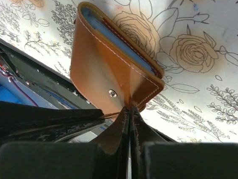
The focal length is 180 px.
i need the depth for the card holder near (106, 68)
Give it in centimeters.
Looks like 13.3 cm.
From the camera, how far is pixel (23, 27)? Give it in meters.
0.224 m from the camera.
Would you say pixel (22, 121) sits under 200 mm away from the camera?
yep
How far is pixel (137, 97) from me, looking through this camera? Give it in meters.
It's about 0.132 m away.
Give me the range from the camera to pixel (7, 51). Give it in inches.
About 13.9 in from the camera.
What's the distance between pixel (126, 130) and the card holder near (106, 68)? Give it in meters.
About 0.054 m apart.
